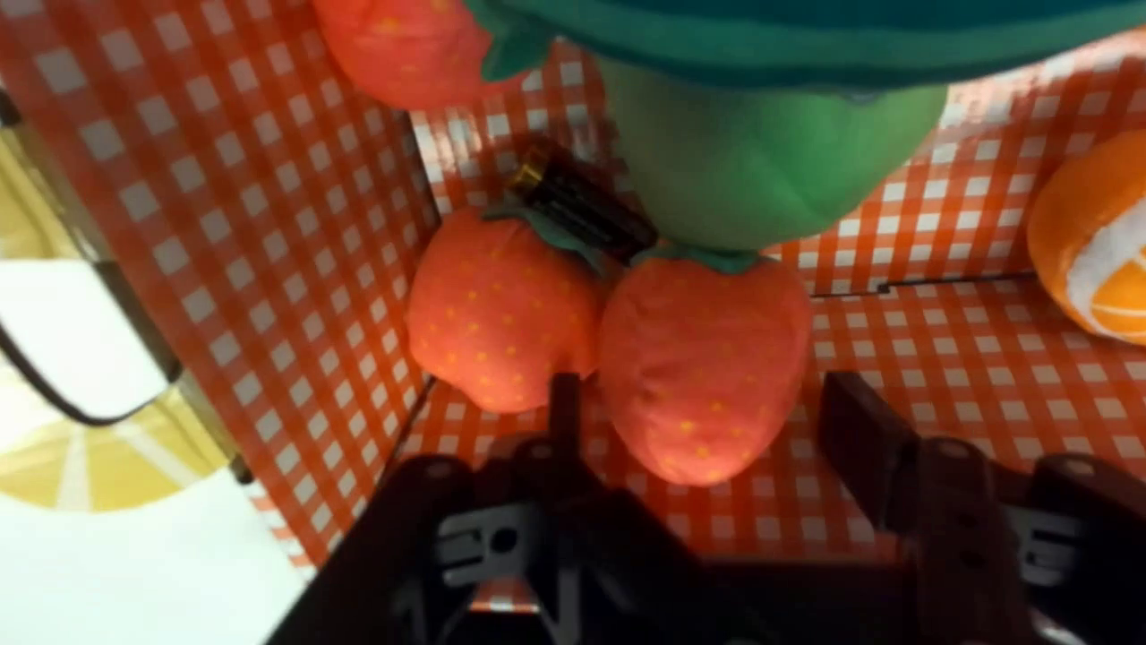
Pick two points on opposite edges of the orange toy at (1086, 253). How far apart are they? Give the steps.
Physical span ≈ 4.3 cm
Opposite edges: (1086, 154), (1086, 329)
Span in pixels = 329 - 154 = 175 px
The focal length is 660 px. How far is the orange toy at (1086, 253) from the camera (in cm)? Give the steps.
Distance from the camera = focal length × physical span / span in pixels = 660 × 4.3 / 175 = 16.2 cm
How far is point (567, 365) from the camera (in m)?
0.168
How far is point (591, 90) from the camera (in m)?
0.167
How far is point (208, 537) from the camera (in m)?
0.337
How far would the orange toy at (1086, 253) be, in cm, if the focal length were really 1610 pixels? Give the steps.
Distance from the camera = focal length × physical span / span in pixels = 1610 × 4.3 / 175 = 39.6 cm
